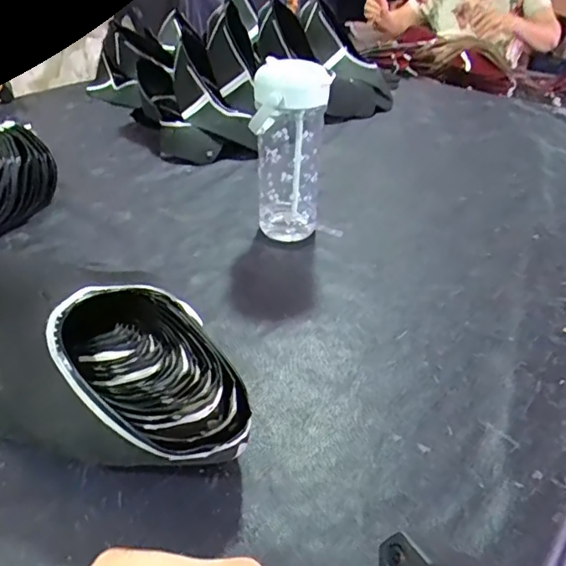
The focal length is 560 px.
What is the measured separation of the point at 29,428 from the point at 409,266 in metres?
0.461

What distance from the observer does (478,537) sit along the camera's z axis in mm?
396

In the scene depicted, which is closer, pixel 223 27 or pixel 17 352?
pixel 17 352

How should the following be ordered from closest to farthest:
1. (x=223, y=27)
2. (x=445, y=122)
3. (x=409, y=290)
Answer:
(x=409, y=290) < (x=223, y=27) < (x=445, y=122)

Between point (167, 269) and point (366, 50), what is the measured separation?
1.006 meters

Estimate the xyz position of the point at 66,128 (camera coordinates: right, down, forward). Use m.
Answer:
(-0.413, -0.295, 1.062)

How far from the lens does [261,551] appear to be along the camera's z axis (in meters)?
0.383

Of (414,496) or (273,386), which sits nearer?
(414,496)

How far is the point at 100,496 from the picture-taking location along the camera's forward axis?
16.44 inches

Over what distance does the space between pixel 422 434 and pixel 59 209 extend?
0.585 m

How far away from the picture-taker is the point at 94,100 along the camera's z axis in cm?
117.6

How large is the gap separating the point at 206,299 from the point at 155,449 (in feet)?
0.834

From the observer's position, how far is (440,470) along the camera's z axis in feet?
1.448

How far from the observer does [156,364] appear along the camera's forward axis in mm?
436

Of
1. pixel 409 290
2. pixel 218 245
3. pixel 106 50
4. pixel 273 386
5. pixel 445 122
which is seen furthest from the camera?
pixel 106 50

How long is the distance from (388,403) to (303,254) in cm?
26.4

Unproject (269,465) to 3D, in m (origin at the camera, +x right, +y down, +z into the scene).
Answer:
(-0.011, 0.146, 0.443)

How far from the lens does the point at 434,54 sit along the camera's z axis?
1.392m

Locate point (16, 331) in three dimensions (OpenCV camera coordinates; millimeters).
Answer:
(-197, 36, 412)

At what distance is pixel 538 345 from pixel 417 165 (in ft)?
1.581

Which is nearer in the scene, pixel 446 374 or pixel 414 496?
pixel 414 496

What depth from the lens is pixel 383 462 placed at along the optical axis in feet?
1.484

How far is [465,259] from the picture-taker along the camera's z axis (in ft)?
2.285
